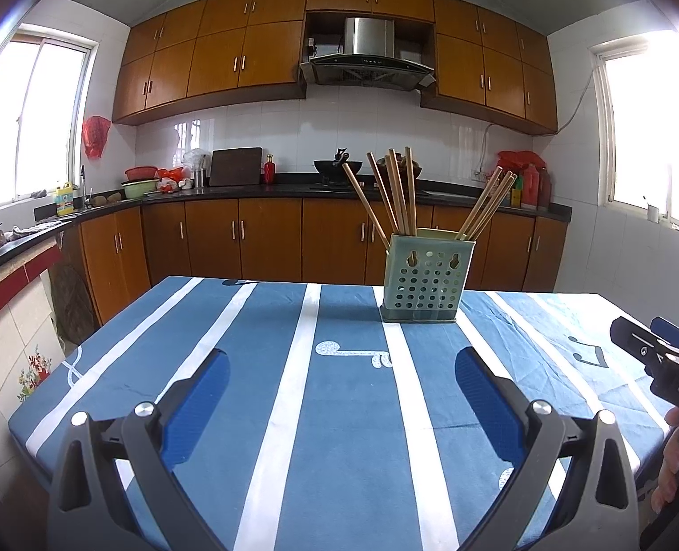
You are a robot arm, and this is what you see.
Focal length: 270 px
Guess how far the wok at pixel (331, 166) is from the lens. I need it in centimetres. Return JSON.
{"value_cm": 155.8}
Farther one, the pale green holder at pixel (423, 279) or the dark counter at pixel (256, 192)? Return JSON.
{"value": "dark counter"}
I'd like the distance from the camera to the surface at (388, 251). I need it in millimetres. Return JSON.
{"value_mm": 403}
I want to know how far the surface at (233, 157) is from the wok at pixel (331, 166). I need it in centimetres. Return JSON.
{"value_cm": 84.0}
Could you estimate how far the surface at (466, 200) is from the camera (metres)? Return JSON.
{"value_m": 1.573}
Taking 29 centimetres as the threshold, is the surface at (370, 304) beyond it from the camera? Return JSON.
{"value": true}
